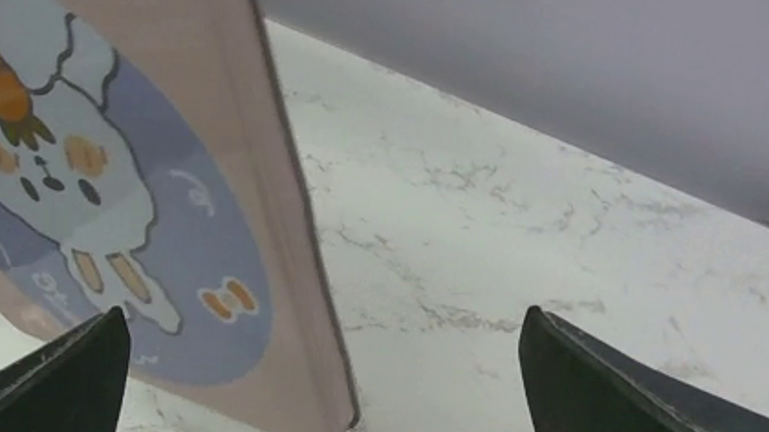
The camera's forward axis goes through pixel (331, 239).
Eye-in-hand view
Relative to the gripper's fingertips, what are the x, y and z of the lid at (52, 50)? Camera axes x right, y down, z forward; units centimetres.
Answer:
(-6.7, -6.7, 2.6)
